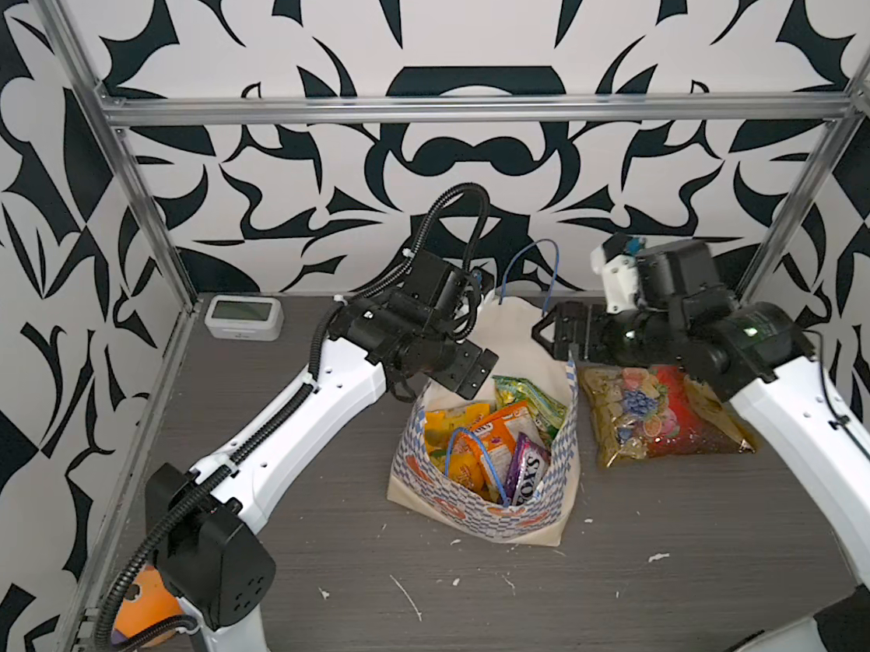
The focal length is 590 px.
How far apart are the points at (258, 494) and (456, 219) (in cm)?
79.3
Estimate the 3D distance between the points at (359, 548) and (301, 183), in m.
0.648
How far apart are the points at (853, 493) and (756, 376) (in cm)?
10.7
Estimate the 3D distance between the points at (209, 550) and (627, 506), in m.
0.693
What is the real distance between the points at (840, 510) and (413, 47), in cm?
81.7
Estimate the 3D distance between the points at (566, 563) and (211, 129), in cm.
91.0
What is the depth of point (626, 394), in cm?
100.5
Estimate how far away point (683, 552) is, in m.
0.885
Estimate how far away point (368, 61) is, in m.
0.917
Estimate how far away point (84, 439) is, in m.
0.947
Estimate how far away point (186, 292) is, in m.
1.240
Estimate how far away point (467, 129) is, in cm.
100.3
